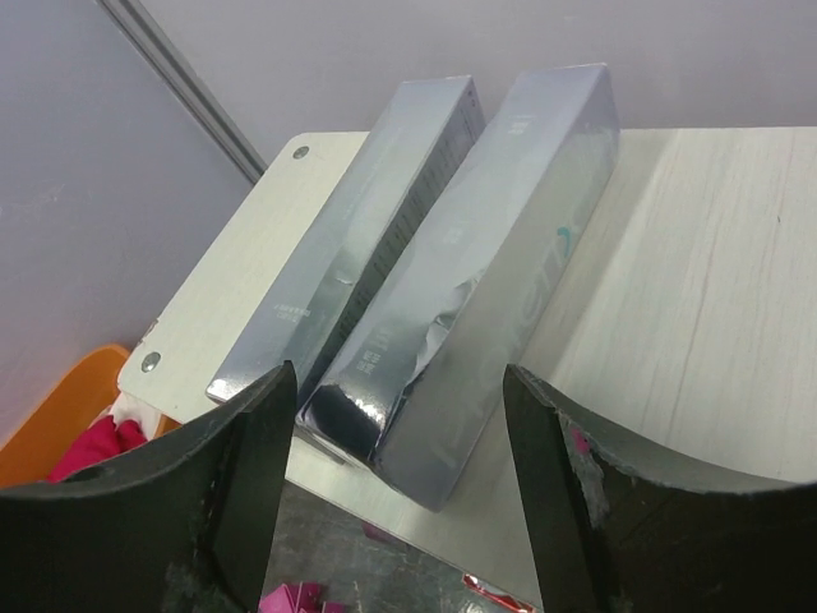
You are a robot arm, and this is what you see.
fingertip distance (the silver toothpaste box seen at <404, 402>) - 1 centimetre.
